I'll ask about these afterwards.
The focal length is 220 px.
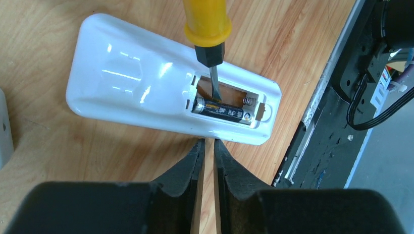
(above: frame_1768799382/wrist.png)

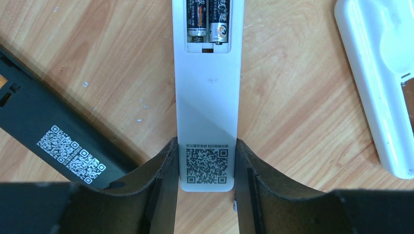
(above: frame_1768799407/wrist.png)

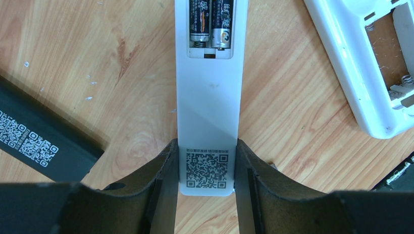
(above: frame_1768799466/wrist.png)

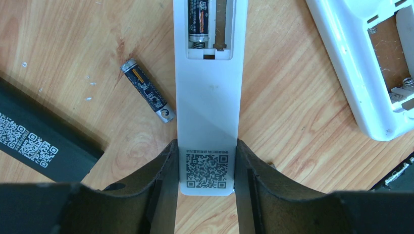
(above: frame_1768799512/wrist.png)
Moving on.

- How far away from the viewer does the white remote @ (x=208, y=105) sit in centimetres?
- 11.8 cm
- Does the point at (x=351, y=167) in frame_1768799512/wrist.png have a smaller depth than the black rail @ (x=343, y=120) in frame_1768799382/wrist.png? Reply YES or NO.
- YES
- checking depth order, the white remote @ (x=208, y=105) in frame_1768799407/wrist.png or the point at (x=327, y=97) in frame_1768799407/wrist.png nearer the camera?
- the white remote @ (x=208, y=105) in frame_1768799407/wrist.png
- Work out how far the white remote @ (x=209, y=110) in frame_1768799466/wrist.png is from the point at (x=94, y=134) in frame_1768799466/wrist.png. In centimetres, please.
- 8.5 cm
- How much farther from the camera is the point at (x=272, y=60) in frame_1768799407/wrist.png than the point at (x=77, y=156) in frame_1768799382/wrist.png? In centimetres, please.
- 2.2 cm
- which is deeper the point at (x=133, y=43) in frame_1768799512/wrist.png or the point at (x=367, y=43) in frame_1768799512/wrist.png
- the point at (x=133, y=43) in frame_1768799512/wrist.png
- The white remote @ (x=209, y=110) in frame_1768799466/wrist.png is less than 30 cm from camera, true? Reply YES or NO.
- YES
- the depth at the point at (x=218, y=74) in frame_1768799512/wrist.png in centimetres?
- 11.2 cm
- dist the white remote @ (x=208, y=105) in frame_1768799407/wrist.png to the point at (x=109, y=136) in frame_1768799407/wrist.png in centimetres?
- 7.6 cm
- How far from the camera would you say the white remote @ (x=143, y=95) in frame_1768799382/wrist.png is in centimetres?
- 11.4 cm
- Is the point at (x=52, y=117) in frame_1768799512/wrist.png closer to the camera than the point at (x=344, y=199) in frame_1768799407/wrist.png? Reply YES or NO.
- NO
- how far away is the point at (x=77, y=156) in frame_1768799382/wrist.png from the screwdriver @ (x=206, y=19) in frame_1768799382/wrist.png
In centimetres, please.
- 9.7 cm
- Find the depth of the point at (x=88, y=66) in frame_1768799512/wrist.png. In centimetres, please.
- 13.2 cm
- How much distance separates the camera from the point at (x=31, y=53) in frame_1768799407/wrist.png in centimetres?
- 13.4 cm
